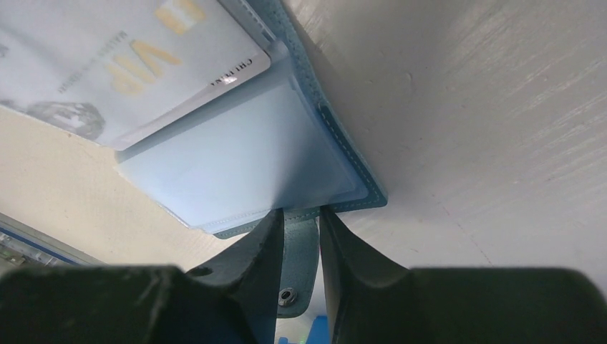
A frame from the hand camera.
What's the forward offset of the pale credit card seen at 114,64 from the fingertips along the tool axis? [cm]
1.0 cm.
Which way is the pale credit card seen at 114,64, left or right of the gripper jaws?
Left.
